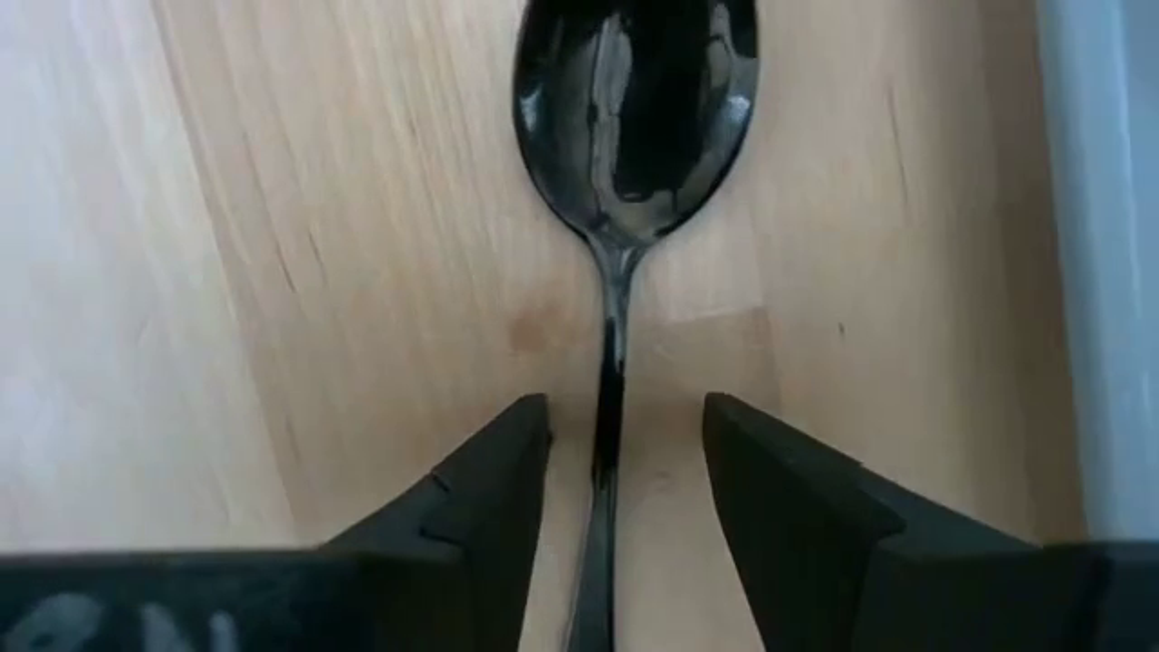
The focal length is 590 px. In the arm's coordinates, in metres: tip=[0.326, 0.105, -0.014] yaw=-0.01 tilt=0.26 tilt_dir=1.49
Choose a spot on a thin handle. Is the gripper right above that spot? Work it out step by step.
Thin handle: at (607, 417)
Spot straight below the gripper: (637, 427)
Gap right in the image ≈ -0.005 m
Gap up in the image ≈ 0.003 m
Image right, in the arm's axes = (cos(yaw), sin(yaw)) = (cos(-0.01), sin(-0.01)) = (1.000, -0.010)
Image up, in the arm's axes = (-sin(yaw), cos(yaw)) = (0.010, 1.000)
Move = gap right × image right + gap up × image up = -0.005 × (1.000, -0.010) + 0.003 × (0.010, 1.000) = (-0.005, 0.003) m
Goal = tip + move = (0.326, 0.105) + (-0.005, 0.003) = (0.321, 0.108) m
Distance to move = √((-0.005)² + 0.003²) = 0.006 m
Lined up (within 0.02 m)? 0.006 < 0.02, so yes
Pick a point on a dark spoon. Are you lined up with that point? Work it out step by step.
Dark spoon: at (631, 109)
Spot straight below the gripper: (637, 427)
Gap right in the image ≈ -0.003 m
Gap up in the image ≈ 0.054 m
Image right, in the arm's axes = (cos(yaw), sin(yaw)) = (cos(-0.01), sin(-0.01)) = (1.000, -0.010)
Image up, in the arm's axes = (-sin(yaw), cos(yaw)) = (0.010, 1.000)
Move = gap right × image right + gap up × image up = -0.003 × (1.000, -0.010) + 0.054 × (0.010, 1.000) = (-0.002, 0.054) m
Goal = tip + move = (0.326, 0.105) + (-0.002, 0.054) = (0.324, 0.159) m
Distance to move = √((-0.002)² + 0.054²) = 0.054 m
Lined up (within 0.02 m)? 0.054 ≥ 0.02, so no
